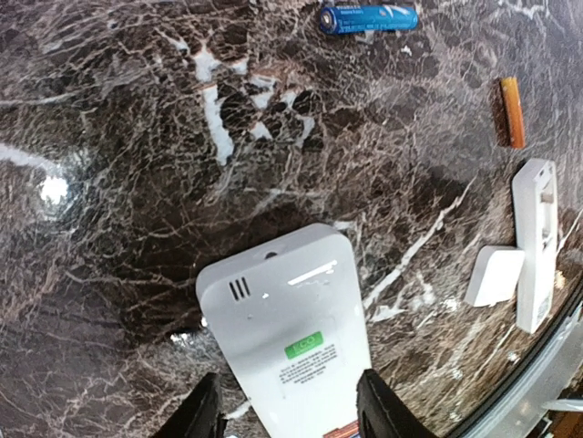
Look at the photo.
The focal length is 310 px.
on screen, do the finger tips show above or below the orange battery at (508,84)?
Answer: below
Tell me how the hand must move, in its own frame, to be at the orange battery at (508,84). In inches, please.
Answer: 4.9 right / 4.0 up / 3.6 forward
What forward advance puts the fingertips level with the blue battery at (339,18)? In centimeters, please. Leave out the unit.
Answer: 4.9
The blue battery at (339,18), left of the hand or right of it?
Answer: right
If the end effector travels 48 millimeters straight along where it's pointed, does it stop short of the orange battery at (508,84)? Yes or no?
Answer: yes
